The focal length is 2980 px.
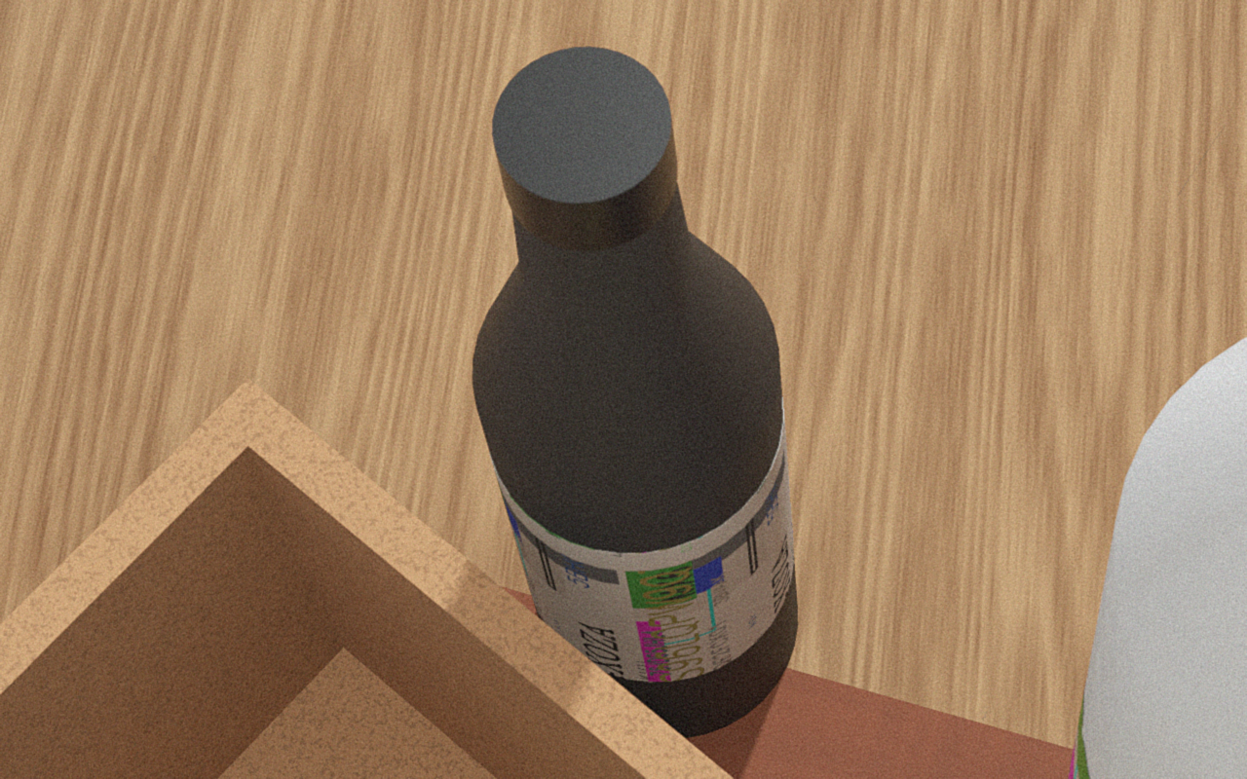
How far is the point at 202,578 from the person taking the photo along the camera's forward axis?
618mm

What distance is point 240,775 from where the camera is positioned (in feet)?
2.27

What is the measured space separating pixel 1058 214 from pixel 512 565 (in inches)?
6.38

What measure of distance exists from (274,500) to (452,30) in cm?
19.7

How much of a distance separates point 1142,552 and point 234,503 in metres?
0.23

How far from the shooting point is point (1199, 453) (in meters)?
0.44

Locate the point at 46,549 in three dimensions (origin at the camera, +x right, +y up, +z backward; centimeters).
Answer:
(-14.0, -3.9, -72.3)

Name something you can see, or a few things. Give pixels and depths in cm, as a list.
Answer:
- bottle [634, 403]: 54.5 cm

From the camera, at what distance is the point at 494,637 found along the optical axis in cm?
57.5

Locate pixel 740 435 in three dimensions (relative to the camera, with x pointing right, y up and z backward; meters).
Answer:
(0.022, -0.009, -0.565)

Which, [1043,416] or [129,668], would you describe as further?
[1043,416]

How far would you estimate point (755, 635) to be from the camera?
652mm

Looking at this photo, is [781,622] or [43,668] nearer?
[43,668]

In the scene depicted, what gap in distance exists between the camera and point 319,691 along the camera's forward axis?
0.70m

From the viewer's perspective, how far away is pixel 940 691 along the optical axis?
690 millimetres

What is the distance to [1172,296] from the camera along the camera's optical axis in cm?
72.8

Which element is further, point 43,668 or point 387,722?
point 387,722

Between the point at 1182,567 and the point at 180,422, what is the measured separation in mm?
356
